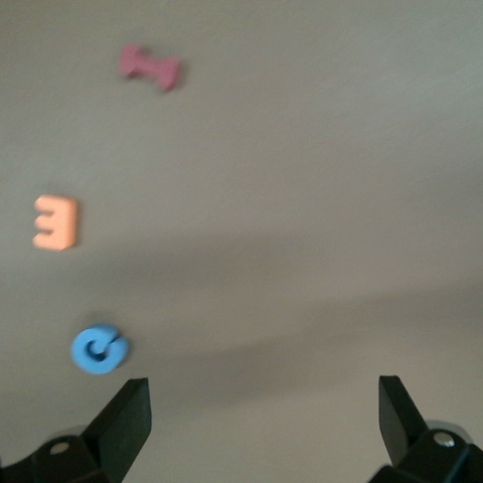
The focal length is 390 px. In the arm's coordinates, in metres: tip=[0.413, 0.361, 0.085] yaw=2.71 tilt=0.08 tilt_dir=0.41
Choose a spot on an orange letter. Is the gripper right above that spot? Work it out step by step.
Orange letter: pixel (56, 223)
Spot straight below the gripper: (279, 310)
Gap right in the image: about -0.136 m
Gap up in the image: about 0.058 m
Image right, in the arm's axes = (cos(yaw), sin(yaw)) = (cos(2.71), sin(2.71)) = (-0.908, 0.418)
Image up, in the arm's axes = (-sin(yaw), cos(yaw)) = (-0.418, -0.908)
Move = gap right * image right + gap up * image up = -0.136 * (-0.908, 0.418) + 0.058 * (-0.418, -0.908) = (0.099, -0.110) m
Goal = tip + move = (0.413, 0.361) + (0.099, -0.110) = (0.512, 0.251) m
Distance to move = sqrt(0.099^2 + (-0.110)^2) = 0.148 m
Lined up (within 0.02 m)? 0.148 >= 0.02, so no
